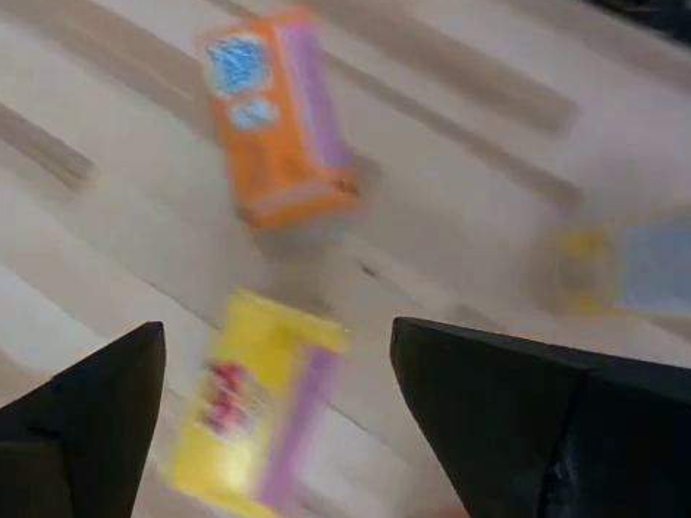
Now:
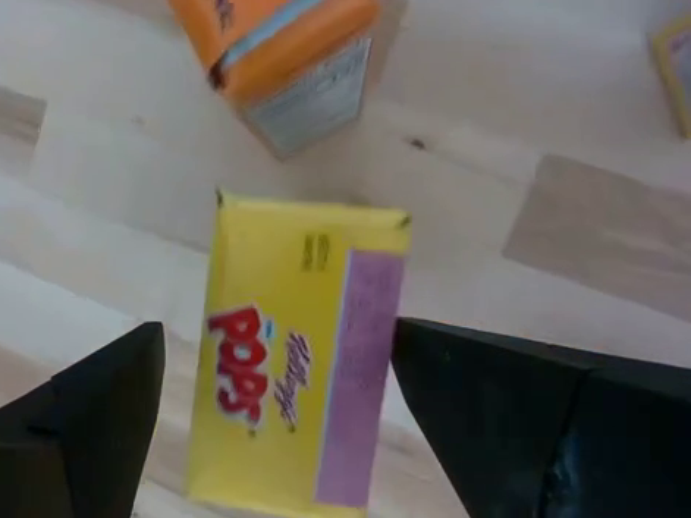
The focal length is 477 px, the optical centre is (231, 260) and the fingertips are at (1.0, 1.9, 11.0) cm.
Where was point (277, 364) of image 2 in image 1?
[254, 401]
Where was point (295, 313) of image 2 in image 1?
[266, 372]
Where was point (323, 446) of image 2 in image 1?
[266, 466]
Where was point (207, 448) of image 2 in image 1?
[196, 447]
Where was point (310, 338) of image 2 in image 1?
[272, 390]
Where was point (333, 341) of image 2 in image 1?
[286, 395]
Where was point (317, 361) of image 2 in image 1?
[273, 406]
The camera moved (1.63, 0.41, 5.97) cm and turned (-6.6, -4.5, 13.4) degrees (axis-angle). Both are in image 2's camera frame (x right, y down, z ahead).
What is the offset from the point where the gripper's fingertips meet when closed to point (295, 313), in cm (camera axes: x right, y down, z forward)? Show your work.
Same point in image 1: (266, 372)
Lens distortion: small
With the camera's turn undone = (266, 372) rotated by (6.6, 4.5, -13.4) degrees = (321, 301)
Shift in x = 321 − 295 = 26 px
Pixels from centre = 321 − 231 = 90 px
Depth = (focal length × move right − pixels from centre × move ahead) / shift = (477 × 1.63 − 90 × 5.97) / 26 = (777.51 − 537.3) / 26 = 240.21 / 26 = 9.2 cm
Right of the camera = (x − centre x) × depth / focal length = (295 − 231) × 9.2 / 477 = 1.2 cm
Down from the camera = (y − centre y) × depth / focal length = (313 − 260) × 9.2 / 477 = 1.0 cm
From the fingertips = (right, down, depth) − fingertips = (1.2, 1.0, 9.2) − (1.0, 1.9, 11.0) = (0.2, -0.9, -1.8) cm
Would closing now pinch that exact spot? maybe
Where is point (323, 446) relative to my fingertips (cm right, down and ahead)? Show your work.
Same point in image 1: (266, 466)
Lens distortion: small
With the camera's turn undone = (266, 466) rotated by (6.6, 4.5, -13.4) degrees = (341, 389)
Shift in y = 389 − 446 = -57 px
Pixels from centre = 389 − 260 = 129 px
Depth = (focal length × move down − pixels from centre × move ahead) / shift = (477 × 0.41 − 129 × 5.97) / (-57) = (195.57 − 770.13) / (-57) = -574.56 / (-57) = 10.1 cm
Right of the camera = (x − centre x) × depth / focal length = (323 − 231) × 10.1 / 477 = 1.9 cm
Down from the camera = (y − centre y) × depth / focal length = (446 − 260) × 10.1 / 477 = 3.9 cm
From the fingertips = (right, down, depth) − fingertips = (1.9, 3.9, 10.1) − (1.0, 1.9, 11.0) = (0.9, 2.0, -0.9) cm
Would closing now pinch that exact spot? maybe
